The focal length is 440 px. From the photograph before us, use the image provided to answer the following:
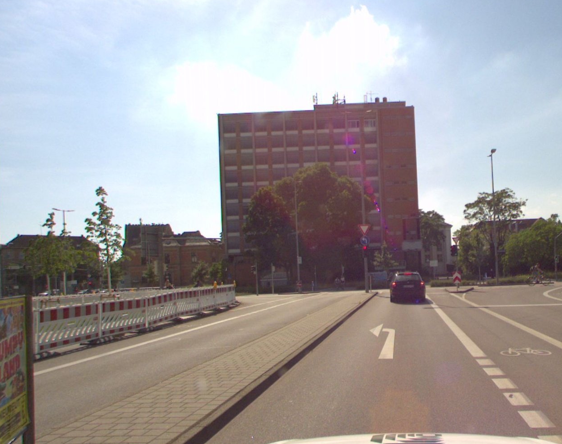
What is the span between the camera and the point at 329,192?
69.2m

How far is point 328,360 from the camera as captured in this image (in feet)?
24.0

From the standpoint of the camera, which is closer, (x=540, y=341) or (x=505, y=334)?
(x=540, y=341)

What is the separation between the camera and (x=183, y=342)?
11.2 meters

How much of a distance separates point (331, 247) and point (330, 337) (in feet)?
194

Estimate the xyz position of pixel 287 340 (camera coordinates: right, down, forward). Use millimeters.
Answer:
(160, 2382, 8981)

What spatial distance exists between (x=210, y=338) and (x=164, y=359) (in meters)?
2.77

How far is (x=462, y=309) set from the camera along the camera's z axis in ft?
50.2

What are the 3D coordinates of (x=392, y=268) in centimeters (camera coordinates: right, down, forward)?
(1705, 694, 6515)

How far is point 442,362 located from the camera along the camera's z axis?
648cm

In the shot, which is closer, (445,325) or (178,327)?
(445,325)

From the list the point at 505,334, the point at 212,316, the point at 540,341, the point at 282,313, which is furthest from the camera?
the point at 212,316

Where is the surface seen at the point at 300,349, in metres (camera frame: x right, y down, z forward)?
(0.38, 2.27, 7.89)

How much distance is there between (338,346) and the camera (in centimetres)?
856

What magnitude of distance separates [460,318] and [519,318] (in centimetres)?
174

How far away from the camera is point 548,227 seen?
5083 centimetres

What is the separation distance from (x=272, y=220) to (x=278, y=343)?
6135cm

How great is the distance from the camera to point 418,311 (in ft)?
48.7

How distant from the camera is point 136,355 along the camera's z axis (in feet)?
32.4

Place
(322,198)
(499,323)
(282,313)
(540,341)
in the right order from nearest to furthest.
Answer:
(540,341)
(499,323)
(282,313)
(322,198)

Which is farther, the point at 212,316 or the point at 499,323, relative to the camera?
the point at 212,316

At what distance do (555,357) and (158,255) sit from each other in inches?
1377

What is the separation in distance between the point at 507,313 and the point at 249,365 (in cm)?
1007
